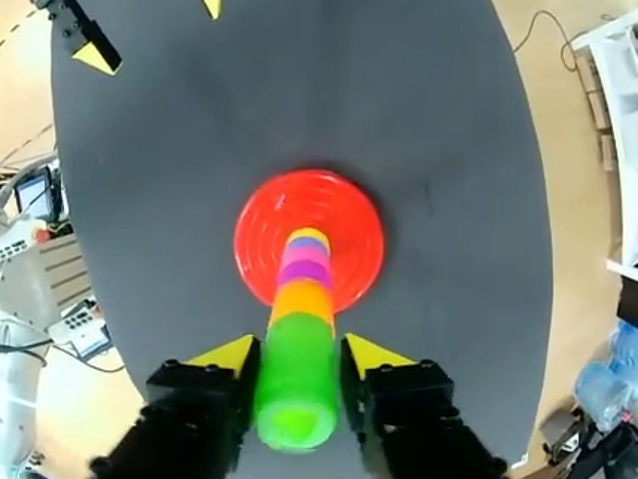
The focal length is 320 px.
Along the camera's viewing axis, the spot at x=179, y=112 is 340mm out.
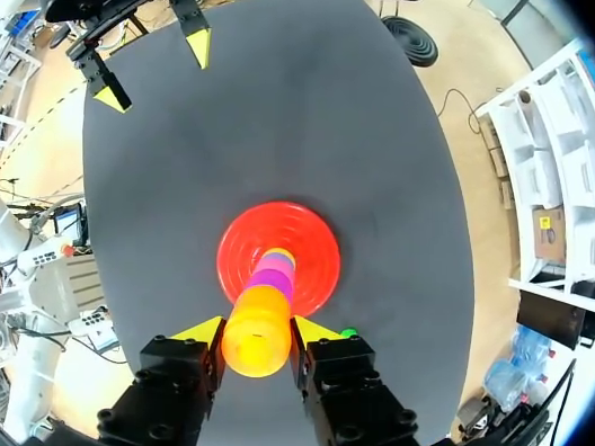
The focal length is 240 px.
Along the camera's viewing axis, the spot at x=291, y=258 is 292mm out.
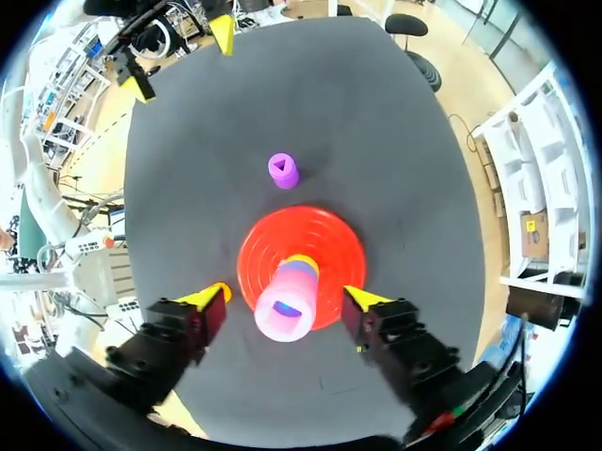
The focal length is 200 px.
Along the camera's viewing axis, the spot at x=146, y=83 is 123mm out.
